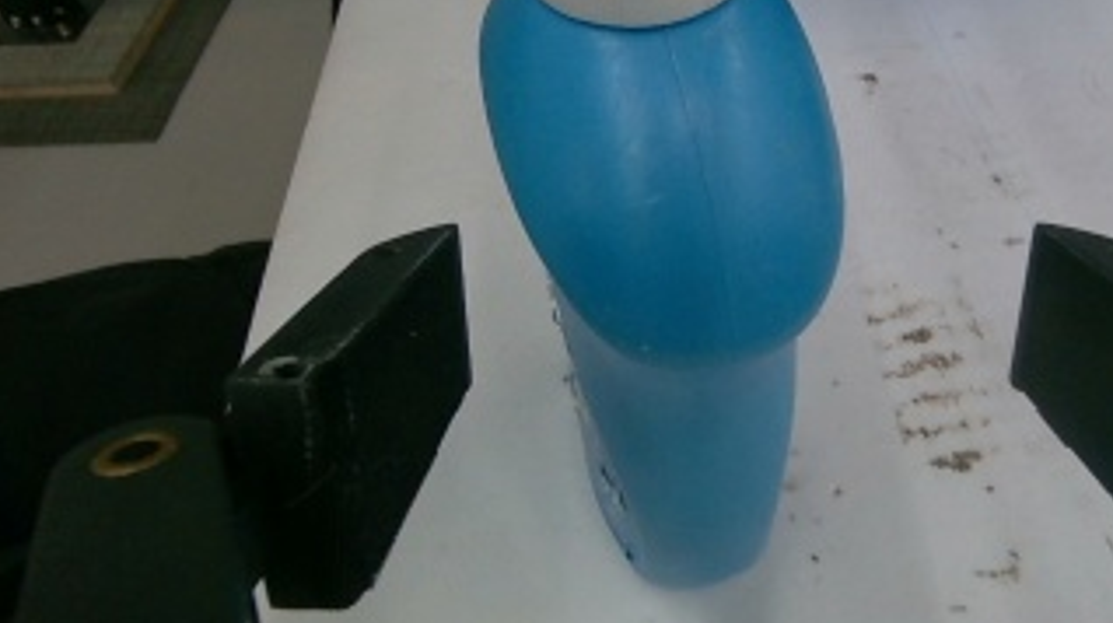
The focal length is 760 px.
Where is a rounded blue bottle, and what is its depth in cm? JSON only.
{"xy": [659, 113], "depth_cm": 10.0}
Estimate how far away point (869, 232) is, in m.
0.30
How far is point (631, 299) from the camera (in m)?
0.10
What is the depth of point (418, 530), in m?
0.23
